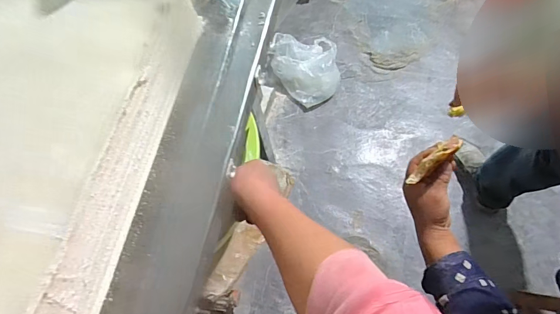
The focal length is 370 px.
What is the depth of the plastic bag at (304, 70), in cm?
135.3
